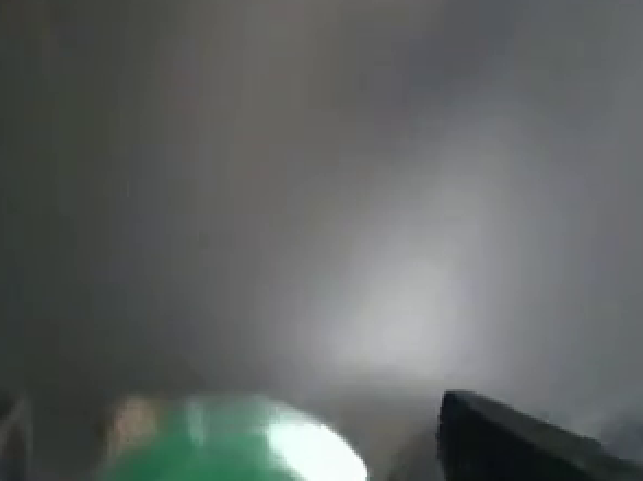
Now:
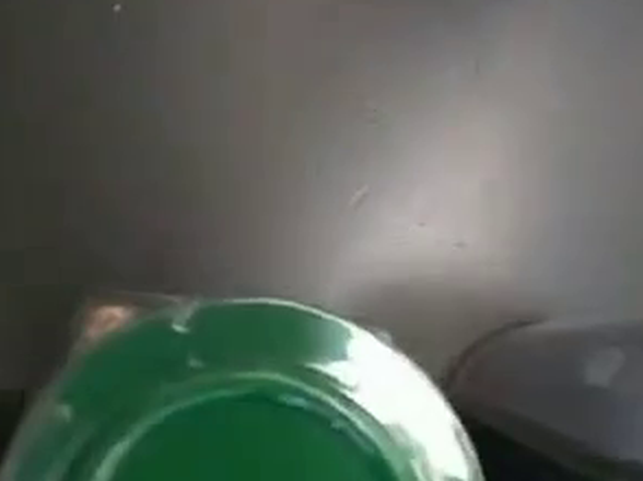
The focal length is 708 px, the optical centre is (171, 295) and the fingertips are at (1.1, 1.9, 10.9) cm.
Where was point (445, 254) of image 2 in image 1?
[409, 353]
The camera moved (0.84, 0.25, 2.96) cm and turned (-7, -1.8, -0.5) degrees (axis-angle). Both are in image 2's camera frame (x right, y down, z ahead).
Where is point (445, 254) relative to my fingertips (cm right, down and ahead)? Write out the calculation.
Same point in image 1: (409, 353)
Lens distortion: small
With the camera's turn undone = (409, 353) rotated by (7, 1.8, 0.5) degrees = (433, 269)
Disparity in y = 269 - 254 = 15 px
Pixels from centre = 269 - 295 = -26 px
Depth = (focal length · move down - pixels from centre · move ahead) / disparity = (708 · 0.25 - (-26) · 2.96) / 15 = (177 - (-76.96)) / 15 = 253.96 / 15 = 16.9 cm
Right of the camera = (x - centre x) · depth / focal length = (445 - 171) · 16.9 / 708 = 6.5 cm
Down from the camera = (y - centre y) · depth / focal length = (254 - 295) · 16.9 / 708 = -1.0 cm
Offset = (right, down, depth) - fingertips = (6.5, -1.0, 16.9) - (1.1, 1.9, 10.9) = (5.4, -2.9, 6.0) cm
Would closing now pinch that exact spot? no
